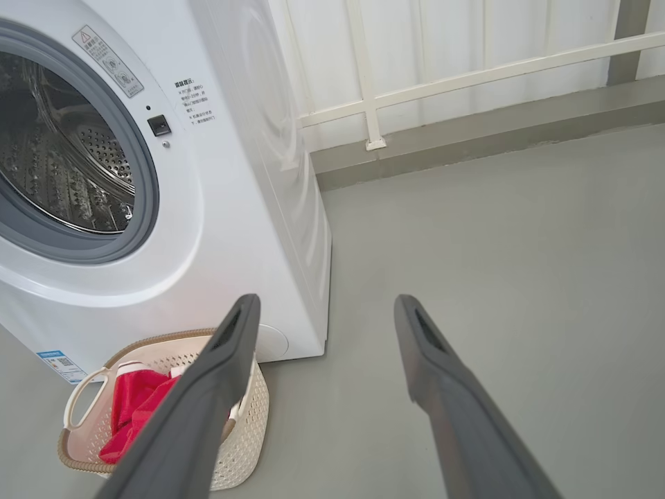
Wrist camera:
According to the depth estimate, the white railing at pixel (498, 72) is 45 inches from the camera.
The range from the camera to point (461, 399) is 3 inches.
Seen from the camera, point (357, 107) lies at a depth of 46 inches.
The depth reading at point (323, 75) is 46 inches.
